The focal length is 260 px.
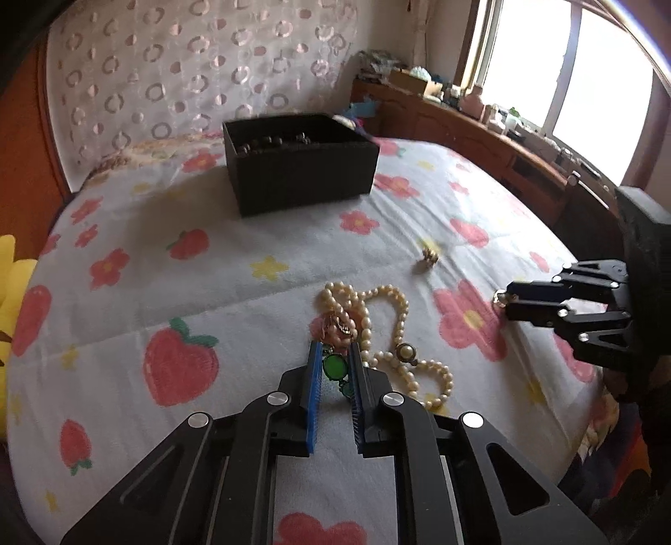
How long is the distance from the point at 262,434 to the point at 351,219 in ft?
0.63

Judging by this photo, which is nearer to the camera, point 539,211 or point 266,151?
point 266,151

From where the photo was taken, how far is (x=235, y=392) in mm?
117

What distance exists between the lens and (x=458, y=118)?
1.14 m

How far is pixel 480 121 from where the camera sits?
3.923 feet

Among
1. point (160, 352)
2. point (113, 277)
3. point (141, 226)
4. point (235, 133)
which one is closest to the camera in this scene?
point (160, 352)

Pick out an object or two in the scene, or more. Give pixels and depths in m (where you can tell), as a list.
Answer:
- pearl necklace (394, 331)
- wooden ledge (479, 126): 1.052 m

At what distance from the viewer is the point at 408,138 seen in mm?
1518

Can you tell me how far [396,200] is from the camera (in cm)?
25.5

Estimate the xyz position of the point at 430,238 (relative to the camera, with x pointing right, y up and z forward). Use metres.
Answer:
(0.087, 0.042, 0.220)

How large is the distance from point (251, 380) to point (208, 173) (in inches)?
9.56

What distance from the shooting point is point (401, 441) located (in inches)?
2.37

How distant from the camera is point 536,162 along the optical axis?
85.8 centimetres

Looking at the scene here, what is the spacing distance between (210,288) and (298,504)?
0.447 ft

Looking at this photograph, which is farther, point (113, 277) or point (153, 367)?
point (113, 277)

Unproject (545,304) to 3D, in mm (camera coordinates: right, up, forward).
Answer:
(156, -14, 144)

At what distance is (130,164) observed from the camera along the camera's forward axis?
72.6 cm

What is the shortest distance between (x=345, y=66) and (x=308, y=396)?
7.760 feet
